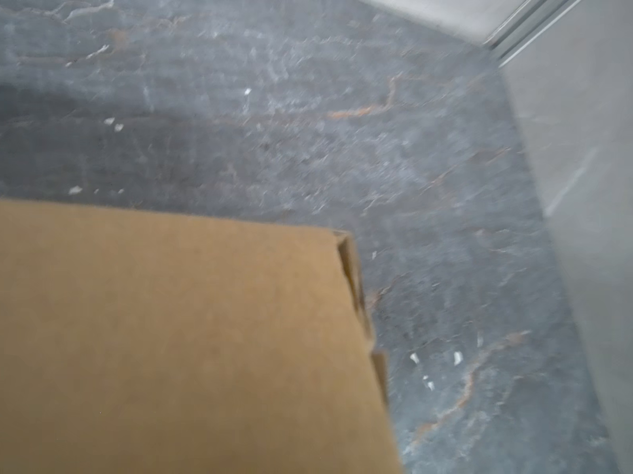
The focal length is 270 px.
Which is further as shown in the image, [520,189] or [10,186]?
[520,189]

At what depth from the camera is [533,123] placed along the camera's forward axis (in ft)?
1.36

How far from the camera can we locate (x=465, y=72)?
0.38 m

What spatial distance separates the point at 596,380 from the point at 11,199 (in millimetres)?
543

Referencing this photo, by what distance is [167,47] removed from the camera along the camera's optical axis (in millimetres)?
211

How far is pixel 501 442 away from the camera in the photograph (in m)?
0.25

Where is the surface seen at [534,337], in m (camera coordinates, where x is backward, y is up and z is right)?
(-0.297, -0.097, 0.222)

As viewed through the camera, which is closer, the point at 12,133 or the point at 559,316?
the point at 12,133

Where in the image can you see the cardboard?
[134, 328]

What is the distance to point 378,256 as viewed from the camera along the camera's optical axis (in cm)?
24.3

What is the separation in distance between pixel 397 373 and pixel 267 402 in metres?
0.18

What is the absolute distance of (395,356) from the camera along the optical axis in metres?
0.23

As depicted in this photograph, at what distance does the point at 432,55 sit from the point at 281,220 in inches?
11.99

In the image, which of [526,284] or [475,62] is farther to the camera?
[475,62]

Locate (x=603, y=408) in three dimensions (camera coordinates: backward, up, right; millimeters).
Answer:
(-313, -169, 301)

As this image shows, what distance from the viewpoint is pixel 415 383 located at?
226mm

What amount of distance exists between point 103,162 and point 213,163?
0.07 meters

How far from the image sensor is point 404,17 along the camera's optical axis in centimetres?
35.4
